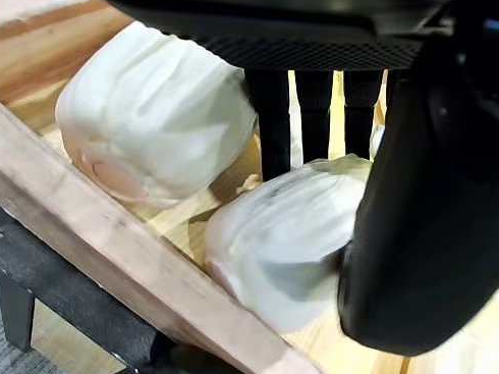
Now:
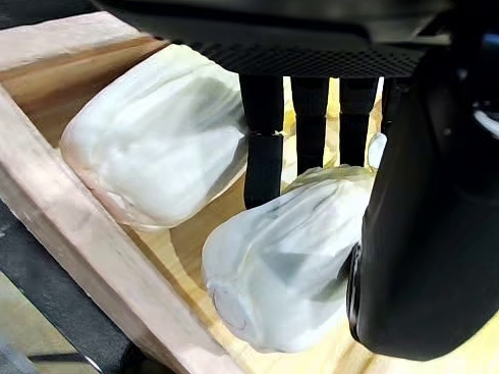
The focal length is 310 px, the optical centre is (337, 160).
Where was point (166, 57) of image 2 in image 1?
hidden
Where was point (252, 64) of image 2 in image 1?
on the gripper
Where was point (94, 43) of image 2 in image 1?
[46, 8]
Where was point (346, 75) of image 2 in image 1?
on the gripper
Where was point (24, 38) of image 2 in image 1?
out of view
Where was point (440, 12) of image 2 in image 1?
on the gripper
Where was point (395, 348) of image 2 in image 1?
on the gripper
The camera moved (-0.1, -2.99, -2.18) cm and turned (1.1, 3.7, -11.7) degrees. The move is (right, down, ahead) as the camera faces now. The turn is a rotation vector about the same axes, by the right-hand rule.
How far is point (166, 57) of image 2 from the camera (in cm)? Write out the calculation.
Same point in image 1: hidden, so can't triangulate
Depth by eye ~ 13.7 cm
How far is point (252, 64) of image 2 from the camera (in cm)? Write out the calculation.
Same point in image 1: it moves with the camera, so can't triangulate
Depth by eye ~ 8.1 cm
